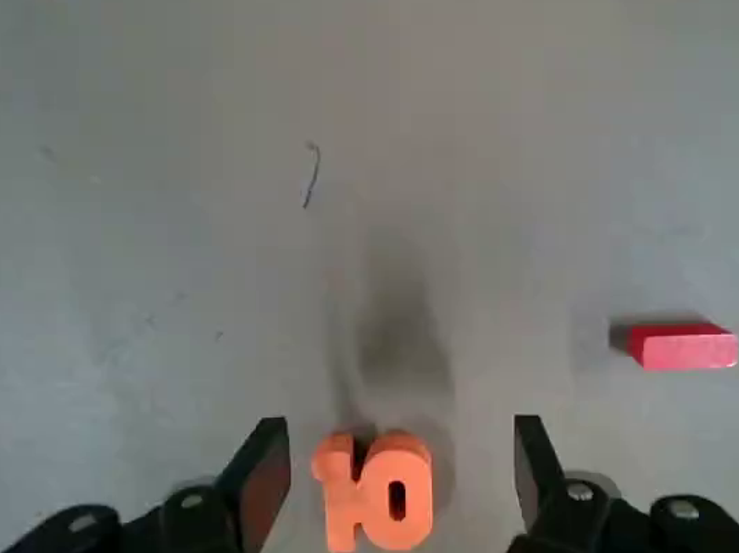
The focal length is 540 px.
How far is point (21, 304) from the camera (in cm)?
17.7
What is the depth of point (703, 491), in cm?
19.2
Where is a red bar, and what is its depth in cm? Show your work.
Pixel: (685, 347)
Endpoints: (628, 347), (738, 347)
Span in the image = 738 − 628 = 110 px
Real span ≈ 3.4 cm
Depth = focal length × real span / span in the image = 540 × 3.4 / 110 = 16.7 cm
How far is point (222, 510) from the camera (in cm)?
10.4
